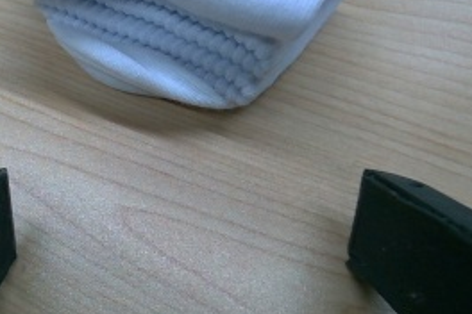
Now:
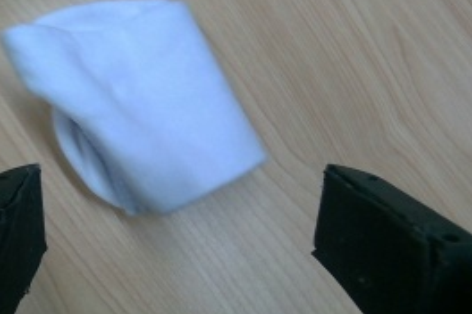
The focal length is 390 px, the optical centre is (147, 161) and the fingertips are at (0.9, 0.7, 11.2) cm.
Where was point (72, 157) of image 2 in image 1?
[114, 62]
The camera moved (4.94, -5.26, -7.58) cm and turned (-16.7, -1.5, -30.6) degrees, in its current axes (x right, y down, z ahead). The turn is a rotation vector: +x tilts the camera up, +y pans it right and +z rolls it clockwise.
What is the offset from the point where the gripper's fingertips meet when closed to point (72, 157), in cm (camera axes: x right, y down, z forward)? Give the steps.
Match in image 1: (114, 62)
Lens distortion: small
Without the rotation = (114, 62) rotated by (16.7, 1.5, 30.6) degrees = (215, -68)
Shift in y = -68 − 157 = -225 px
Pixels from centre = -68 − 161 = -229 px
Depth = (focal length × move down − pixels from centre × move ahead) ÷ shift = (390 × (-5.26) − (-229) × (-7.58)) ÷ (-225) = (-2051.4 − 1735.82) ÷ (-225) = -3787.22 ÷ (-225) = 16.8 cm
Right of the camera = (x − centre x) × depth ÷ focal length = (72 − 147) × 16.8 ÷ 390 = -3.2 cm
Down from the camera = (y − centre y) × depth ÷ focal length = (157 − 161) × 16.8 ÷ 390 = -0.2 cm
Offset = (right, down, depth) − fingertips = (-3.2, -0.2, 16.8) − (0.9, 0.7, 11.2) = (-4.1, -0.9, 5.6) cm
Between the fingers? no
